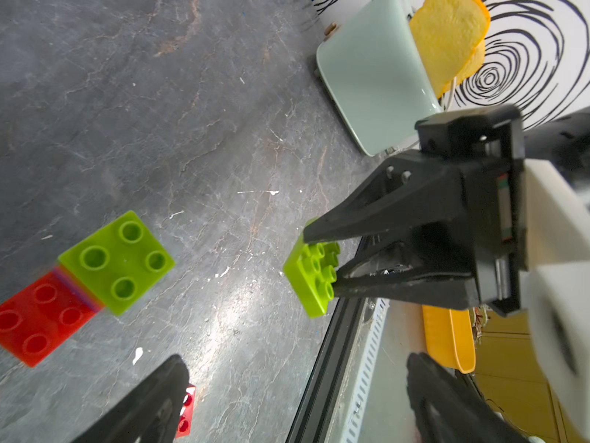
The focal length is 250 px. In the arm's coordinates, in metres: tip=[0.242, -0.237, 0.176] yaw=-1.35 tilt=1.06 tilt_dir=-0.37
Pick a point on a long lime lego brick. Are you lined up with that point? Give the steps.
Long lime lego brick: pixel (309, 284)
Where the gripper would land if it went straight down: (157, 338)
Error right in the picture ~ 0.020 m
Error up in the picture ~ 0.030 m
Picture right, in the arm's axes = (cos(yaw), sin(yaw)) = (cos(-1.35), sin(-1.35)) = (0.219, -0.976)
Picture up, in the arm's axes = (-sin(yaw), cos(yaw)) = (0.976, 0.219)
Move = error right * picture right + error up * picture up = 0.020 * (0.219, -0.976) + 0.030 * (0.976, 0.219) = (0.034, -0.013) m
Target = tip + move = (0.242, -0.237) + (0.034, -0.013) = (0.276, -0.250) m
Length of the move = sqrt(0.034**2 + (-0.013)**2) = 0.036 m
Lined up (within 0.02 m)? 0.036 >= 0.02, so no
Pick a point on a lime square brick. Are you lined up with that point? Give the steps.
Lime square brick: pixel (118, 260)
Where the gripper would land if it went straight down: (157, 338)
Error right in the picture ~ -0.056 m
Error up in the picture ~ 0.038 m
Picture right, in the arm's axes = (cos(yaw), sin(yaw)) = (cos(-1.35), sin(-1.35)) = (0.219, -0.976)
Picture up, in the arm's axes = (-sin(yaw), cos(yaw)) = (0.976, 0.219)
Move = error right * picture right + error up * picture up = -0.056 * (0.219, -0.976) + 0.038 * (0.976, 0.219) = (0.025, 0.063) m
Target = tip + move = (0.242, -0.237) + (0.025, 0.063) = (0.267, -0.174) m
Length of the move = sqrt(0.025**2 + 0.063**2) = 0.068 m
Lined up (within 0.02 m)? 0.068 >= 0.02, so no
